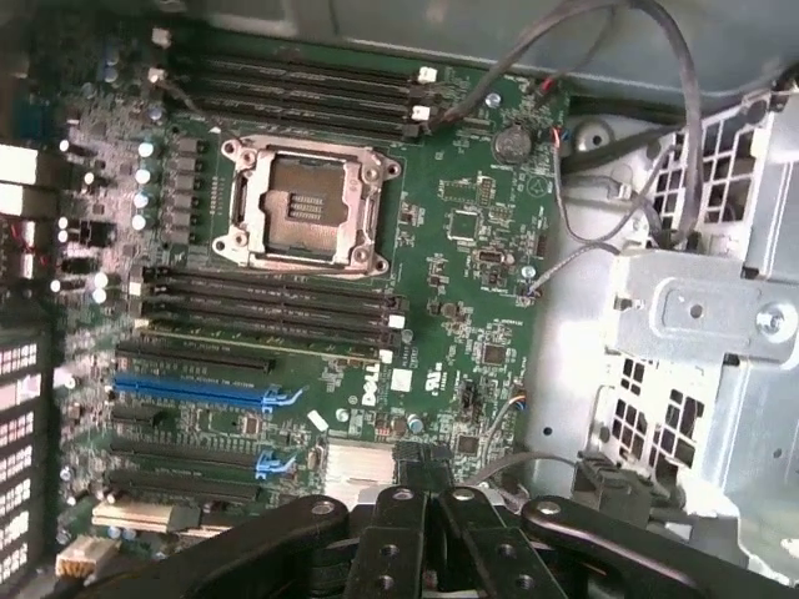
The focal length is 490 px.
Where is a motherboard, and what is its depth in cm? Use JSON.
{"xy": [297, 265], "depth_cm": 28.8}
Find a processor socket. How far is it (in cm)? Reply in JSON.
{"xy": [306, 196], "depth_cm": 28.3}
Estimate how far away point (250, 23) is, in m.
0.27
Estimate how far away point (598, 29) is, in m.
0.22
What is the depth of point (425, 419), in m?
0.30
